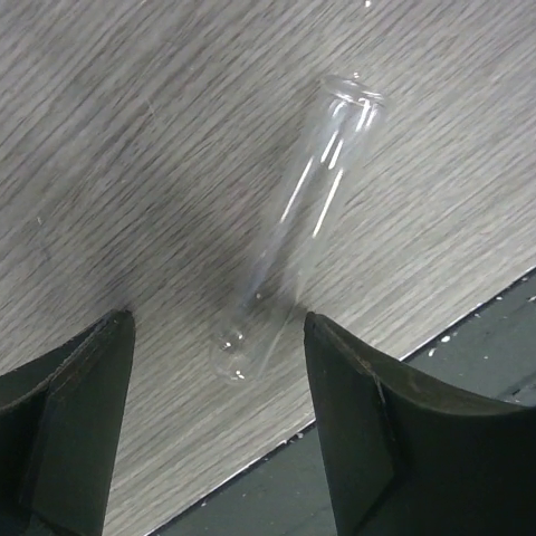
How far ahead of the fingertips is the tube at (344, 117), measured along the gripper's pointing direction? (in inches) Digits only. 1.5
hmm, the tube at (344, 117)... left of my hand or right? right
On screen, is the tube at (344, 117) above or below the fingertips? above
